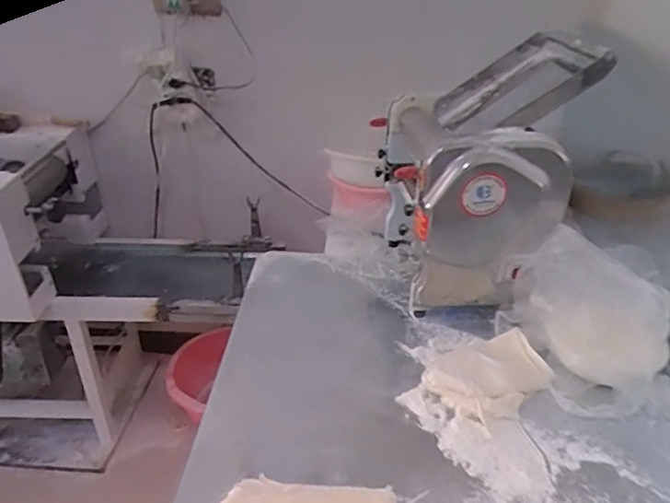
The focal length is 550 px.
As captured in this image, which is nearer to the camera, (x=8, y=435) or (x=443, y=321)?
(x=443, y=321)

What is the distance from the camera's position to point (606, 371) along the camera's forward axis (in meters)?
0.879

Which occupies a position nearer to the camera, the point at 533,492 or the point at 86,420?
the point at 533,492

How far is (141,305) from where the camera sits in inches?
57.84

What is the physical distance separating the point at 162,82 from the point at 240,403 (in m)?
0.811

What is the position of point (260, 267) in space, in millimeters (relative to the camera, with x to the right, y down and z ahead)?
(-163, 35, 1210)

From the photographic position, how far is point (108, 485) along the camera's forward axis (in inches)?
66.67

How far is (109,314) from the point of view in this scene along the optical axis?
1.479m

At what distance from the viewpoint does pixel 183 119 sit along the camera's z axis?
148.5 centimetres

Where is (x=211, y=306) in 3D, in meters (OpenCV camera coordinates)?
(-0.340, 0.150, 1.509)

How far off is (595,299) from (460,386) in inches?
10.09

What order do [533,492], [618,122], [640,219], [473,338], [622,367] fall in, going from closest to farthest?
[533,492], [622,367], [473,338], [640,219], [618,122]

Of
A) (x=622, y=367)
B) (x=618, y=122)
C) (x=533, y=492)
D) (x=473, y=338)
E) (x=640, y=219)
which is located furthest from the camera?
(x=618, y=122)

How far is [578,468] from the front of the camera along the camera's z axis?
80.2 centimetres

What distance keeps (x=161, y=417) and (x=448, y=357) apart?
1160mm

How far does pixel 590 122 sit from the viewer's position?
162.1 cm

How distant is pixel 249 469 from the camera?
0.786 m

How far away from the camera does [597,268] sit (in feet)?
3.046

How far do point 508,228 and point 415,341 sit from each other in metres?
0.275

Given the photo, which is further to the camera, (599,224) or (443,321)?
(599,224)

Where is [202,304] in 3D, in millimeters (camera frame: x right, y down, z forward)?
(-359, 144, 1494)

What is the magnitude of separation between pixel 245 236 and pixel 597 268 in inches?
46.20

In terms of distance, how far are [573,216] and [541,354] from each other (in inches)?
27.19
